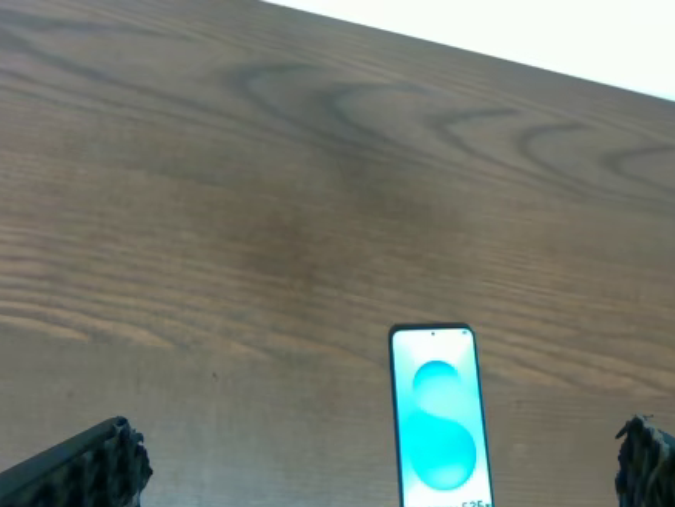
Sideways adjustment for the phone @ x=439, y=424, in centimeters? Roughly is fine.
Something like 4cm to the right.

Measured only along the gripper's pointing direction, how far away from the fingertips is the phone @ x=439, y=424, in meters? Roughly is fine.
About 0.25m.

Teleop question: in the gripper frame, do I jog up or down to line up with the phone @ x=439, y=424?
Move down.

